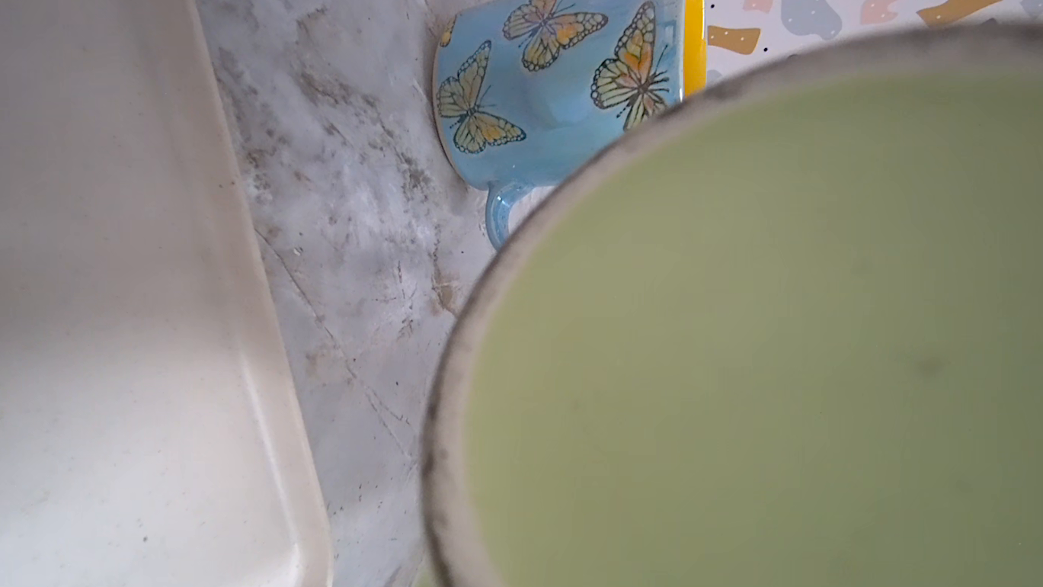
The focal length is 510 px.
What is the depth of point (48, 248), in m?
0.116
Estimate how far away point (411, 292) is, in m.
0.243
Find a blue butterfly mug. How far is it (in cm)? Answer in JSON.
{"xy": [554, 84], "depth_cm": 21.2}
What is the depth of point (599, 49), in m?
0.201
